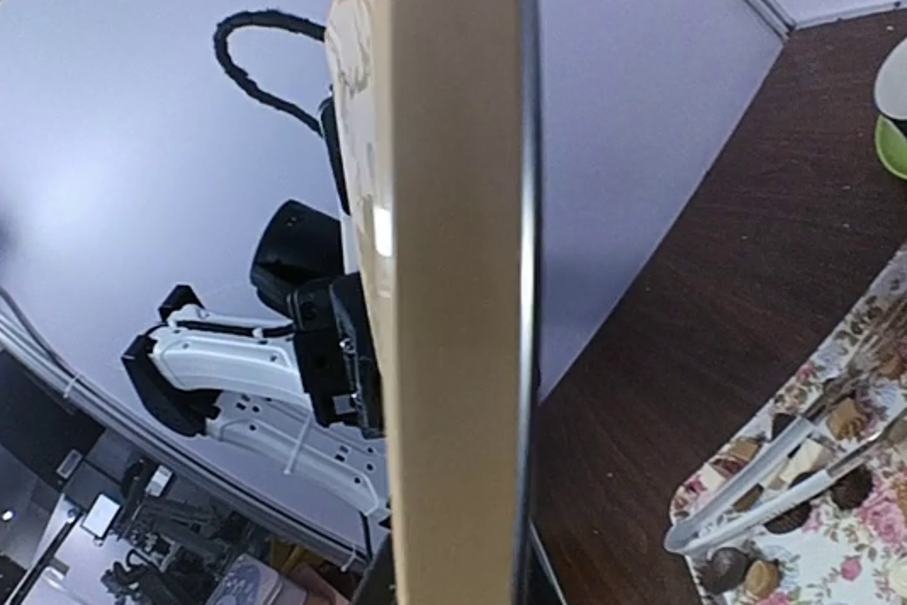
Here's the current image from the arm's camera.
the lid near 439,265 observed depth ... 2.0 inches
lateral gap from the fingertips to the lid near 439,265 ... left by 0.1 inches
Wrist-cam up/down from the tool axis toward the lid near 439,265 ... up
